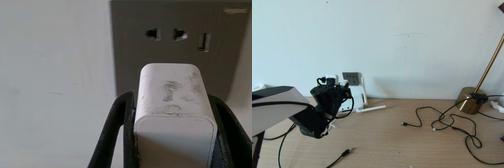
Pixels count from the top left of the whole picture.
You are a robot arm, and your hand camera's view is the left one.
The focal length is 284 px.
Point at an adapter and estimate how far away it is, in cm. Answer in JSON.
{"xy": [175, 128], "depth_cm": 9.6}
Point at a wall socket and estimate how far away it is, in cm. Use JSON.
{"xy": [180, 41], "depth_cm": 18.8}
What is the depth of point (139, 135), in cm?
9.8
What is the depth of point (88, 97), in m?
0.229
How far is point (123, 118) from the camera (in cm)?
11.2
